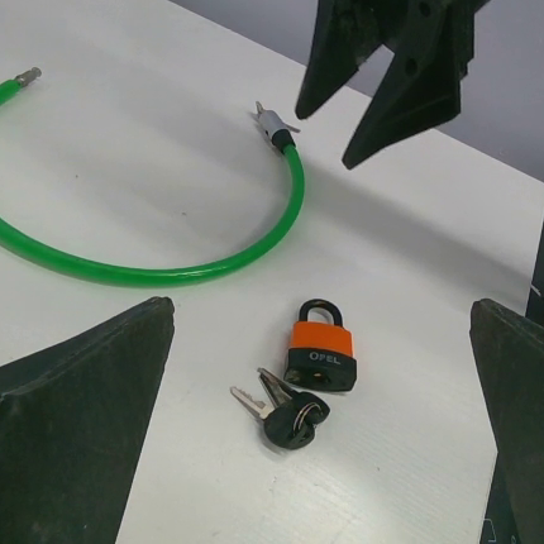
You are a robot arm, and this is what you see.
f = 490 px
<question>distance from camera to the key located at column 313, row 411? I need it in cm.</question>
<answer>29.5 centimetres</answer>
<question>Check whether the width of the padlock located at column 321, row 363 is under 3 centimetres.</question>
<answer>no</answer>
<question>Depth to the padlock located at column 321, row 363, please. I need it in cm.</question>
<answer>31.0 centimetres</answer>
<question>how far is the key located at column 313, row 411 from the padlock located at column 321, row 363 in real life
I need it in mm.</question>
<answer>30 millimetres</answer>
